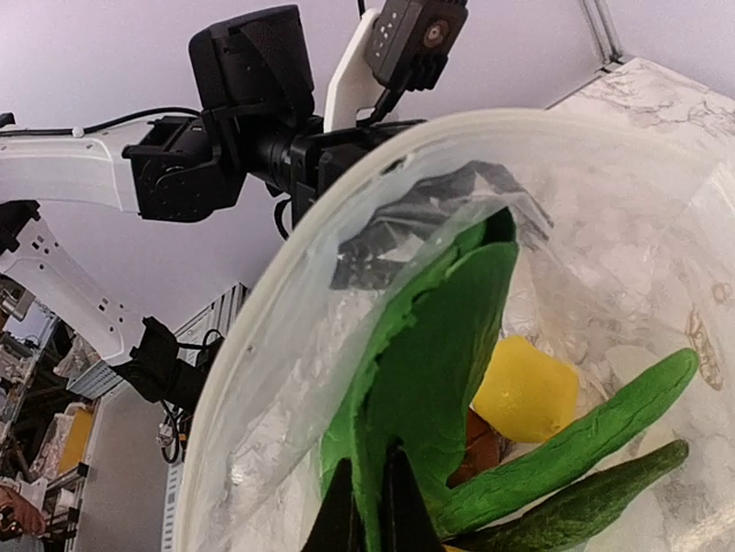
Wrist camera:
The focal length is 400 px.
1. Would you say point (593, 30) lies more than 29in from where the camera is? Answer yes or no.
No
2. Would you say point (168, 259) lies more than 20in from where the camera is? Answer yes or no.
Yes
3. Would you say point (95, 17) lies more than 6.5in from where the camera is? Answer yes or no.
Yes
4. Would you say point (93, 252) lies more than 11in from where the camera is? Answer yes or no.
Yes
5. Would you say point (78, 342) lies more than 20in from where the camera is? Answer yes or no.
Yes
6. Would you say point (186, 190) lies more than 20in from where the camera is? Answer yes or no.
No
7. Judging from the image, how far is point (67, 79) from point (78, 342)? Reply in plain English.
In the real scene, point (67, 79) and point (78, 342) are separated by 27.9in, point to point.
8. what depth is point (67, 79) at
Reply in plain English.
Point (67, 79) has a depth from the camera of 16.1in.
